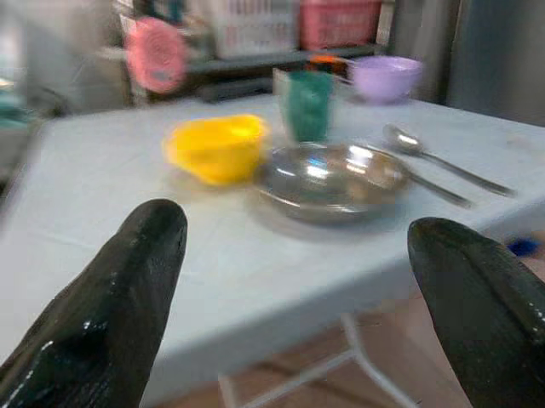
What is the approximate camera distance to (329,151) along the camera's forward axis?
0.404 metres

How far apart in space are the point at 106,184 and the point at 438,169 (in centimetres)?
38.9

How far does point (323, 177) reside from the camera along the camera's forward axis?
0.378 m

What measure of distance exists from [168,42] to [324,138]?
0.508 m

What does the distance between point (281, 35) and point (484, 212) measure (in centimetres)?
78.1

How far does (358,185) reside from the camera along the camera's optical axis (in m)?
0.354

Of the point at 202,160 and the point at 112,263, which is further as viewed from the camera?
the point at 202,160

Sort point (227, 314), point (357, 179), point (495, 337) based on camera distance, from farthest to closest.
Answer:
point (357, 179) → point (227, 314) → point (495, 337)

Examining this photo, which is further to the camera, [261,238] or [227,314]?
[261,238]

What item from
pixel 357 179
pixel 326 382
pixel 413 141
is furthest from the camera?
pixel 326 382

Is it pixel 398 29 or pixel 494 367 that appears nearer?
pixel 494 367

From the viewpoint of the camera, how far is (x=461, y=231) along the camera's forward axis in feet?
0.273

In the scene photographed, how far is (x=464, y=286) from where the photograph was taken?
7.3cm

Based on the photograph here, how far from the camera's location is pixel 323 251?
0.897 feet

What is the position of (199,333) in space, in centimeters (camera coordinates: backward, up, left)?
(-20.5, -7.8, 4.5)

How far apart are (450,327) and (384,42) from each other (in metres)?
1.140

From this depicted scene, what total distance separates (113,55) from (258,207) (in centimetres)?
70.8

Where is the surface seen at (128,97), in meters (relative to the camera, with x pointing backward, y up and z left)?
(-0.841, 0.259, 0.360)

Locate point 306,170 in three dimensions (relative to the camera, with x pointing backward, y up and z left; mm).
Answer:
(-391, 37, -36)

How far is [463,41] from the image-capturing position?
89.0 centimetres

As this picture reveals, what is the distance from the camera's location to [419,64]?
73.6cm

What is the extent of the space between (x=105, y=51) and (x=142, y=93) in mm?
150

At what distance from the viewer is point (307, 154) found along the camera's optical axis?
406 millimetres
